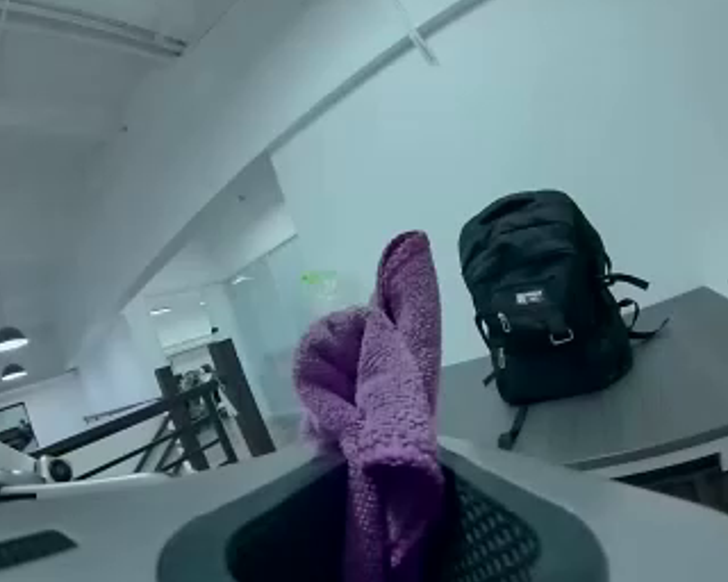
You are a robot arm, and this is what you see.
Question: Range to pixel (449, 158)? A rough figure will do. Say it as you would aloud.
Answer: One hundred thirty-two centimetres

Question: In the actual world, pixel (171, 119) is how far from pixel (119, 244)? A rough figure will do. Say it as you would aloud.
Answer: One hundred sixty centimetres

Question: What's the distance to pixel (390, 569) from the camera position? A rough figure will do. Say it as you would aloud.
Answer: Eight centimetres

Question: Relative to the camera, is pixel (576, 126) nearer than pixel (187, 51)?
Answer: Yes

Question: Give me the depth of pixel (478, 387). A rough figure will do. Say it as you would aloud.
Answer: One hundred six centimetres

